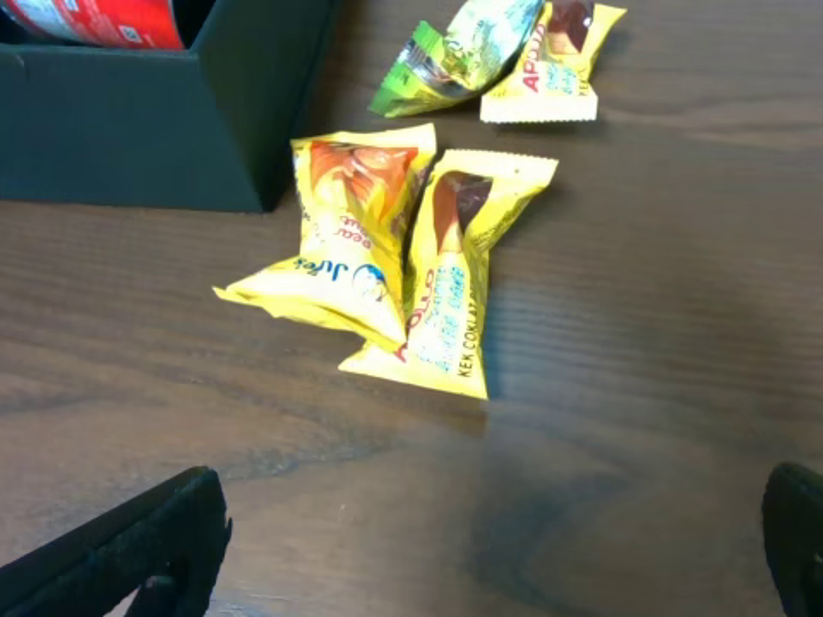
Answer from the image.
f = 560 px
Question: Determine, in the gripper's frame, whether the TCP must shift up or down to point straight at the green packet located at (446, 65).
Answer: Move the gripper up.

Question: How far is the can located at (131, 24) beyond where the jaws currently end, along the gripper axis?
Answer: 15.3 cm.

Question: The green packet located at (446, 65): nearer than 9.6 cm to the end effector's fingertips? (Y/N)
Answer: N

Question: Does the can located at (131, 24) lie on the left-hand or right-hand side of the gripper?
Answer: Hmm, left.

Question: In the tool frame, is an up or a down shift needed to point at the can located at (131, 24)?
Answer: It's up.

